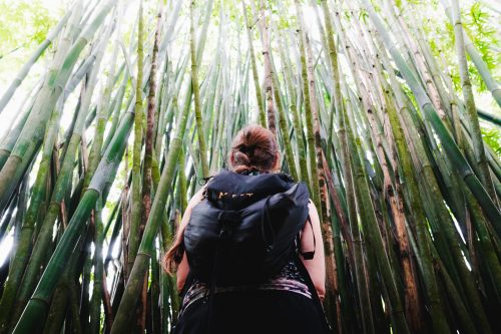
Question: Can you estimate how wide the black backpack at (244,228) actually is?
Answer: Just about 1.1 ft.

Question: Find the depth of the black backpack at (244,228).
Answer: That's 5.4 ft.

